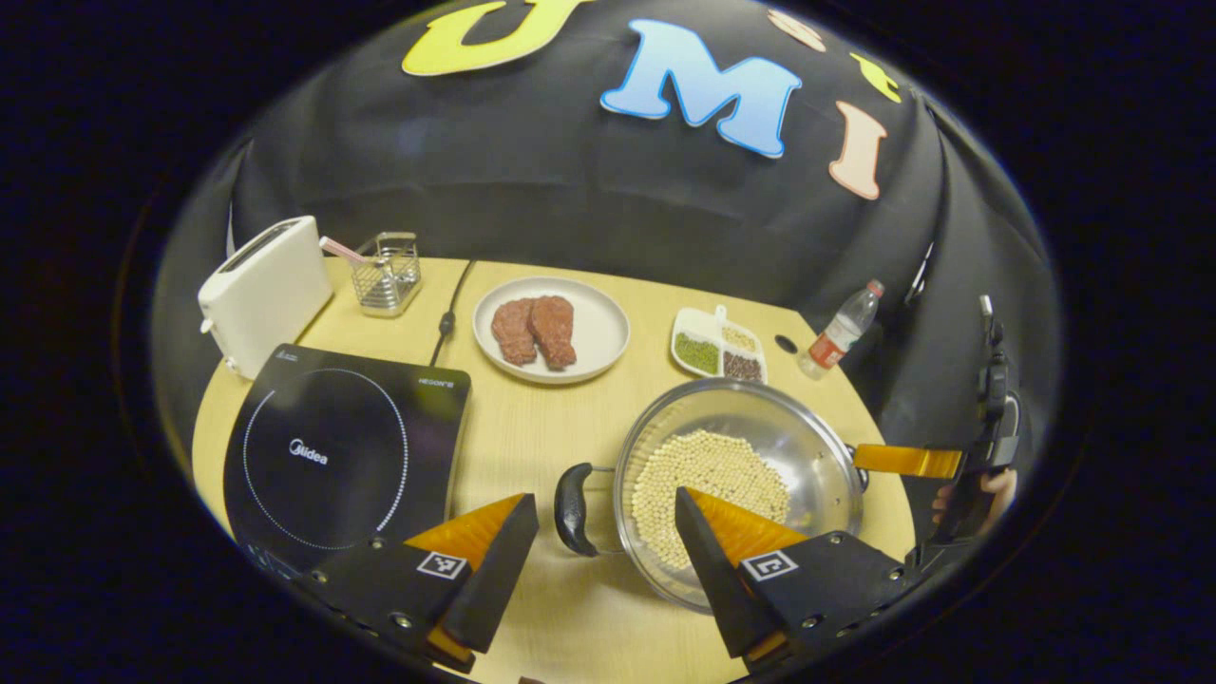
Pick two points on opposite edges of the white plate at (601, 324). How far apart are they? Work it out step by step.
Actual size ≈ 21.3 cm
Opposite edges: (473, 330), (629, 330)
Size in pixels = 629 − 473 = 156 px
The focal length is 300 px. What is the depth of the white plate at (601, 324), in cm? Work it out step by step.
Distance = focal length × actual size / size in pixels = 300 × 21.3 / 156 = 41.0 cm
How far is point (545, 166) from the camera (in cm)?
42.8
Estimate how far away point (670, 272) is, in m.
0.62
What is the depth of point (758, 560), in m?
0.07
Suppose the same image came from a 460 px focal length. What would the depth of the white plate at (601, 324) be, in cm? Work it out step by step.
Distance = focal length × actual size / size in pixels = 460 × 21.3 / 156 = 62.8 cm
